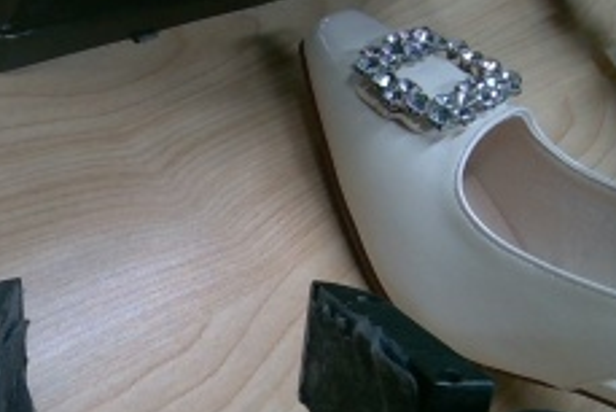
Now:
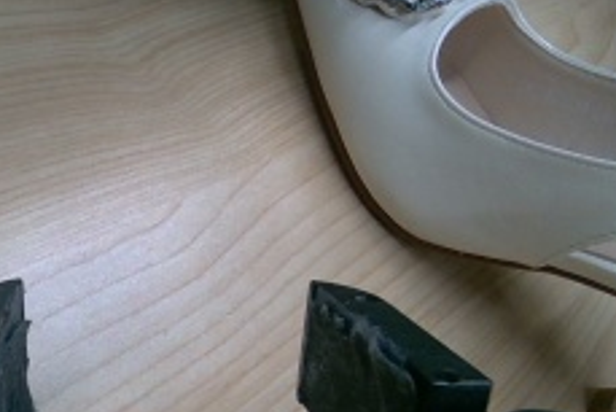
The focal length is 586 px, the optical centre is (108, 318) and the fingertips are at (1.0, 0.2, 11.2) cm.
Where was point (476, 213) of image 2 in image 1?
[502, 330]
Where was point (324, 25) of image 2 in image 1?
[346, 133]
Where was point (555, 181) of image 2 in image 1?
[588, 313]
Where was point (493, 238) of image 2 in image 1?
[519, 356]
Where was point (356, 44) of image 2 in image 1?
[379, 156]
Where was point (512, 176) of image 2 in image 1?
[543, 303]
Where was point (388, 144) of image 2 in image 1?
[413, 258]
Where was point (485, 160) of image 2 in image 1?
[514, 285]
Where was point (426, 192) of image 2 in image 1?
[450, 305]
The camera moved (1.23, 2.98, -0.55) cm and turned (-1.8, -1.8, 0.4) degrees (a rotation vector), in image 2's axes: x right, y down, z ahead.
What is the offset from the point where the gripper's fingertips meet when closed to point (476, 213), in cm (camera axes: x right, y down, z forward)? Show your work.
Match in image 1: (502, 330)
Lens distortion: small
With the camera's turn undone = (502, 330) rotated by (1.8, 1.8, -0.4) degrees = (529, 309)
Disparity in y = 309 − 213 = 96 px
Pixels from centre = 309 − 318 = -9 px
Depth = (focal length × move down − pixels from centre × move ahead) / disparity = (586 × 2.98 − (-9) × (-0.55)) / 96 = (1746.28 − 4.95) / 96 = 1741.33 / 96 = 18.1 cm
Right of the camera ≈ 11.5 cm
Down from the camera ≈ -3.3 cm
From the fingertips = (right, down, depth) − fingertips = (11.5, -3.3, 18.1) − (1.0, 0.2, 11.2) = (10.5, -3.5, 6.9) cm
Would closing now pinch that exact spot? no
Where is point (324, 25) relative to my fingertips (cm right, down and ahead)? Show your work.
Match in image 1: (346, 133)
Lens distortion: small
With the camera's turn undone = (346, 133) rotated by (1.8, 1.8, -0.4) degrees = (369, 108)
Disparity in y = 108 − 25 = 83 px
Pixels from centre = 108 − 318 = -210 px
Depth = (focal length × move down − pixels from centre × move ahead) / disparity = (586 × 2.98 − (-210) × (-0.55)) / 83 = (1746.28 − 115.5) / 83 = 1630.78 / 83 = 19.6 cm
Right of the camera = (x − centre x) × depth / focal length = (324 − 108) × 19.6 / 586 = 7.2 cm
Down from the camera = (y − centre y) × depth / focal length = (25 − 318) × 19.6 / 586 = -9.8 cm
From the fingertips = (right, down, depth) − fingertips = (7.2, -9.8, 19.6) − (1.0, 0.2, 11.2) = (6.2, -10.0, 8.4) cm
Would closing now pinch that exact spot? no
